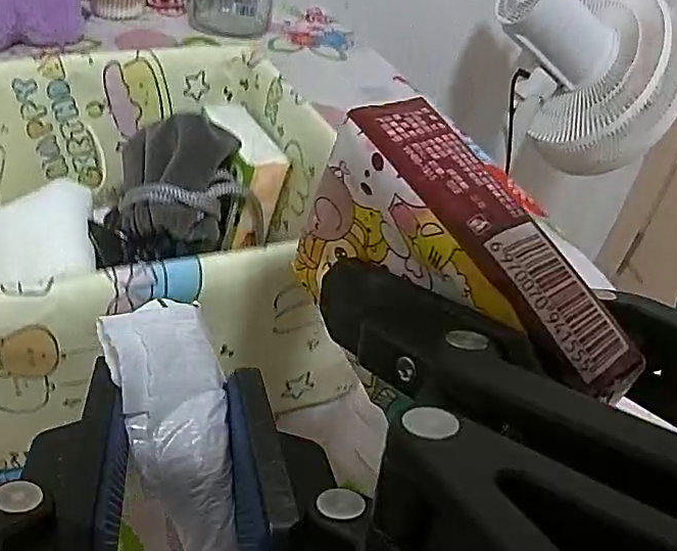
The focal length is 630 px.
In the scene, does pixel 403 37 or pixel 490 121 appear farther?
pixel 490 121

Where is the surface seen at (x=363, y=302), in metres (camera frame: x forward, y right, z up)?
(0.121, 0.005, -0.005)

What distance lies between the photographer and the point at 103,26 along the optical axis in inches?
20.94

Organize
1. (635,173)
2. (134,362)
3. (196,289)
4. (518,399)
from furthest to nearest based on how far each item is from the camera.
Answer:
1. (635,173)
2. (196,289)
3. (134,362)
4. (518,399)

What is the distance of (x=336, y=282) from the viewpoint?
130 millimetres

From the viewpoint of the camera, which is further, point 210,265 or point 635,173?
point 635,173

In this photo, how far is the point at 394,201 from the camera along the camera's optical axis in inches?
4.72

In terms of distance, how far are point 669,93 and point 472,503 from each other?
2.580ft

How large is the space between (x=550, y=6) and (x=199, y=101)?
0.564 metres

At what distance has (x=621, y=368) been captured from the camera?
0.333 feet

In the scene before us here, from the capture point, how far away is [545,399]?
0.082m

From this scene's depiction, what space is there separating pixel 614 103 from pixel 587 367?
29.01 inches

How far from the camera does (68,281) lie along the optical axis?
15.8 centimetres

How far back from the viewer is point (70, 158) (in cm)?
28.5

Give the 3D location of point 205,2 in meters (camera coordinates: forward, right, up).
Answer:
(0.532, -0.114, 0.251)

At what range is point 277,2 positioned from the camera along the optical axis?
0.657 meters

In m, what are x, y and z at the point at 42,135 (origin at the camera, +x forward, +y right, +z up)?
(0.269, -0.139, 0.066)

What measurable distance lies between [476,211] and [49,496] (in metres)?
0.084

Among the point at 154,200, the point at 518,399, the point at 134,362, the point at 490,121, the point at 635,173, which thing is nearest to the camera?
the point at 518,399

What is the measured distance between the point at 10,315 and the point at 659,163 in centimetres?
136.3

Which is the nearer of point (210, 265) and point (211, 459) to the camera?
point (211, 459)

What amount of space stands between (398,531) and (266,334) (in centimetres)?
14.5

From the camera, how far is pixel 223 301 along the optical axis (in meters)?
0.188
